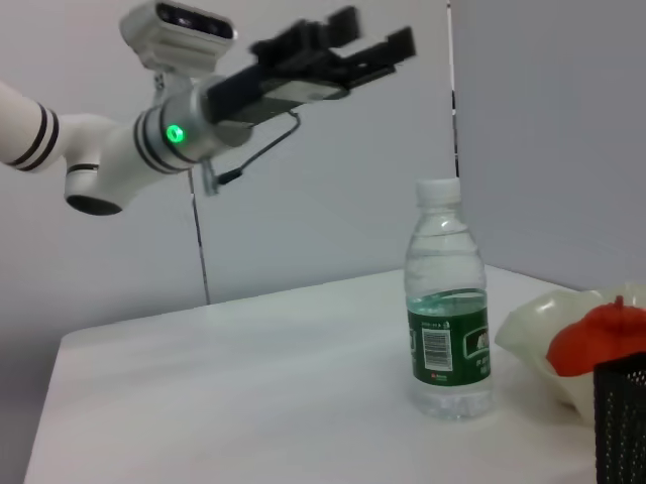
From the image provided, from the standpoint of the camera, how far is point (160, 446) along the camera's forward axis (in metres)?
0.463

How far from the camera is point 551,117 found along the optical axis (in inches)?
29.33

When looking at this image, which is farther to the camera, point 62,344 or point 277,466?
point 62,344

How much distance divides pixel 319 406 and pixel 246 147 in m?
0.466

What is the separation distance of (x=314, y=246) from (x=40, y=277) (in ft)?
1.222

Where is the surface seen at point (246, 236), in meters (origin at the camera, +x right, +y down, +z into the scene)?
(-0.121, -0.010, 0.885)

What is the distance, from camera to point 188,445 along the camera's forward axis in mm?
459

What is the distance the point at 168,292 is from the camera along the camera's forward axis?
86.3 cm

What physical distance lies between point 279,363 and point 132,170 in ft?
0.752

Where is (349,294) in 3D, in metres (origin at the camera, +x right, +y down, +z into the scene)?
(0.027, 0.070, 0.830)

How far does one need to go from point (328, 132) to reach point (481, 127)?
22.1 centimetres

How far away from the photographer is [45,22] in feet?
2.497

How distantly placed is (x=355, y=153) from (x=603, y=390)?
0.681m

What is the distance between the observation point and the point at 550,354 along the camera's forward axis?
0.463m

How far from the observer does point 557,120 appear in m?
0.736

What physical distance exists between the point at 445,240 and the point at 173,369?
32.8 cm

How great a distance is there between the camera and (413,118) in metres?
0.924

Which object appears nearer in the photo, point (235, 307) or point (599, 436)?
point (599, 436)

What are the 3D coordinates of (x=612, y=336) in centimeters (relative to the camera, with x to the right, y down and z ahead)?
(20.1, 6.6, 44.0)

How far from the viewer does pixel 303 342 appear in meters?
0.658

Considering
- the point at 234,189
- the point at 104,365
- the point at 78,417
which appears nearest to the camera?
the point at 78,417

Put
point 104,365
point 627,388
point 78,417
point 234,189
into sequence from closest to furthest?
point 627,388 < point 78,417 < point 104,365 < point 234,189

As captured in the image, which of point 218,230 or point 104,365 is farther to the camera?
point 218,230
